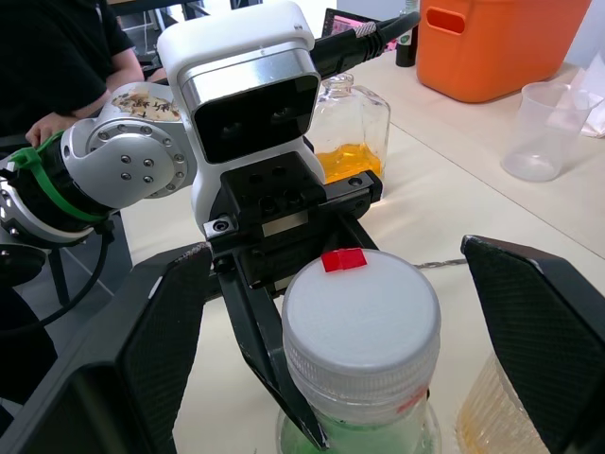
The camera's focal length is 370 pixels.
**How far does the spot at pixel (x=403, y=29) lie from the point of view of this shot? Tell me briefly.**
Seen from the camera, the spot at pixel (x=403, y=29) lies at a depth of 14.1 cm.

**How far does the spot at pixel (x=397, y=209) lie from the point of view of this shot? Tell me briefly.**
Seen from the camera, the spot at pixel (x=397, y=209) lies at a depth of 40.3 cm.

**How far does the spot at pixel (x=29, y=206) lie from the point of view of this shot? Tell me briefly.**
Seen from the camera, the spot at pixel (x=29, y=206) lies at a depth of 22.0 cm.

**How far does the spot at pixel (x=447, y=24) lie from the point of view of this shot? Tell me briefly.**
Seen from the camera, the spot at pixel (x=447, y=24) lies at a depth of 54.2 cm.

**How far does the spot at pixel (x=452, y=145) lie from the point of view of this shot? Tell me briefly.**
Seen from the camera, the spot at pixel (x=452, y=145) lies at a depth of 49.0 cm.

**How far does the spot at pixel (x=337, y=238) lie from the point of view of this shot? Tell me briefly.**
Seen from the camera, the spot at pixel (x=337, y=238) lies at a depth of 15.6 cm.

